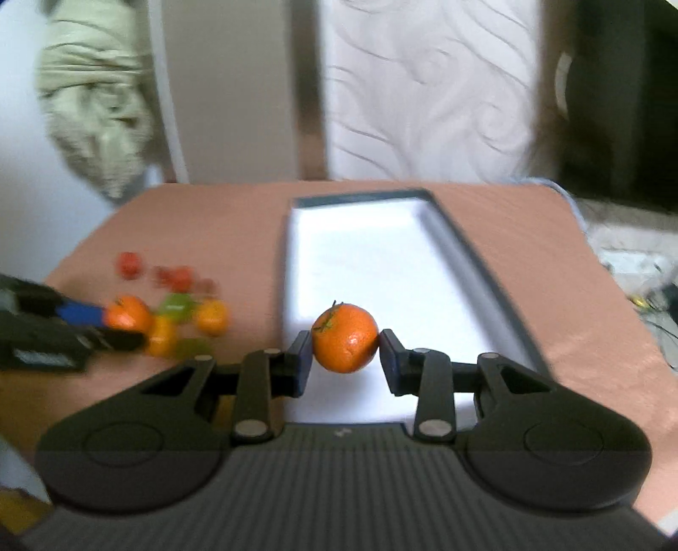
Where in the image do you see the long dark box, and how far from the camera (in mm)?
[462,254], 307 mm

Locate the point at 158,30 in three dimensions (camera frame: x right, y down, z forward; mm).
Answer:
(-368, -457, 413)

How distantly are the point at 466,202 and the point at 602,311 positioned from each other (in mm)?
266

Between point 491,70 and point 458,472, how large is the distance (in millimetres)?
641

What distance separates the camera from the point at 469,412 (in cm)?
17.0

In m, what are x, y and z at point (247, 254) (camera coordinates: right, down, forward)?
(-0.113, -0.007, 0.357)

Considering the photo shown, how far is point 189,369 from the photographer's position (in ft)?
0.258

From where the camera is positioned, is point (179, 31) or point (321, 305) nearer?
point (321, 305)

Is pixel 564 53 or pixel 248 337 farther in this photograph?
pixel 564 53

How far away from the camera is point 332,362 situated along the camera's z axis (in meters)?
0.137

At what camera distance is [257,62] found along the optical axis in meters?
0.463

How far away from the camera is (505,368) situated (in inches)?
3.12

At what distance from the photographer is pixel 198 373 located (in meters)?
0.076

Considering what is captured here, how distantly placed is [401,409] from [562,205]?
0.492 m

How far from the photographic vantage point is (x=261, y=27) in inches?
16.64

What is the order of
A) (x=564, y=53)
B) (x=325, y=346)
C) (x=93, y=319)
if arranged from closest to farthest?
(x=325, y=346) < (x=93, y=319) < (x=564, y=53)

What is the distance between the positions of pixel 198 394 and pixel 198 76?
0.617m

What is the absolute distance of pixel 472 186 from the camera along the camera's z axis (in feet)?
1.678
